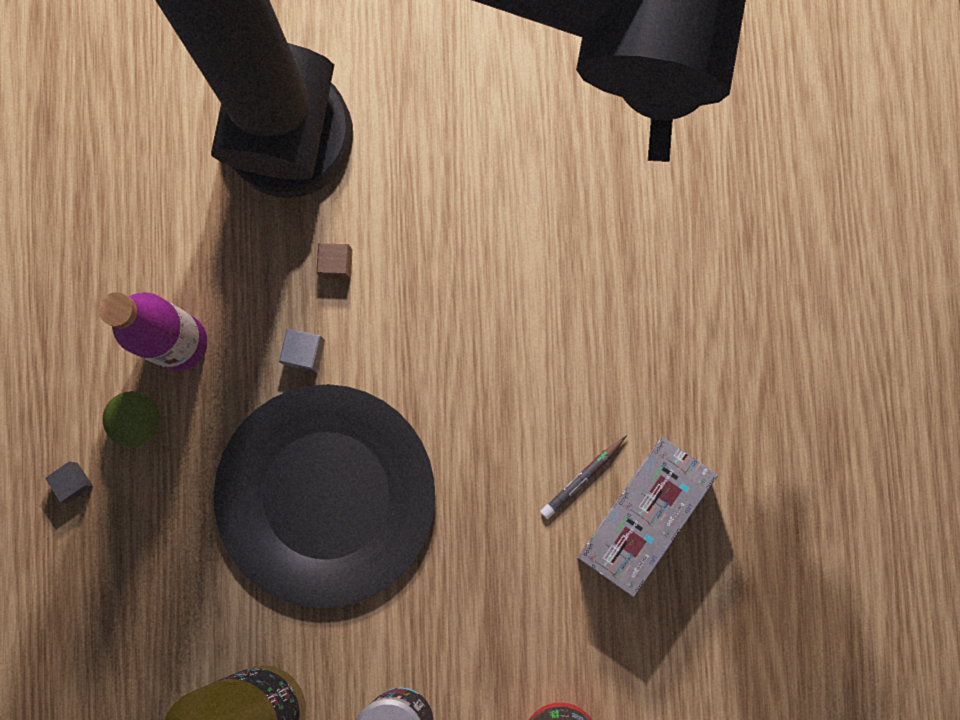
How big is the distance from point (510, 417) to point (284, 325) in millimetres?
251

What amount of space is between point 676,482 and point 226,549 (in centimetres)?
45.5

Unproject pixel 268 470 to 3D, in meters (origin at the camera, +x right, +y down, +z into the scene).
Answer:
(-0.215, 0.112, 1.573)

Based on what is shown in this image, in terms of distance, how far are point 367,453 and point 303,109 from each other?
0.35 metres

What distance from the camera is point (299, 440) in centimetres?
157.5

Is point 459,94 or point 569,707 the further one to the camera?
point 459,94

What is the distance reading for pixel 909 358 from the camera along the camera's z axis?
1.56 m

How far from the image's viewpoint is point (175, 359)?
4.997 ft

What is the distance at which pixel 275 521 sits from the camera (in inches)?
61.67

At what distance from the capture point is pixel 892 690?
1521 millimetres

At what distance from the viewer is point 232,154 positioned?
1.49 meters

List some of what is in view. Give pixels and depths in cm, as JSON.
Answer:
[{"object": "cube", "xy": [301, 350], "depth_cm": 155.4}, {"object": "block", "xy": [334, 261], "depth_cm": 156.6}]

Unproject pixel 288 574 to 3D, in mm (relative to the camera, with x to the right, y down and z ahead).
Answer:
(-192, 215, 1553)

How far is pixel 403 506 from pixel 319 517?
8.7 centimetres

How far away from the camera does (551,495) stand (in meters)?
1.56

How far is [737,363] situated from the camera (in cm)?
156.5
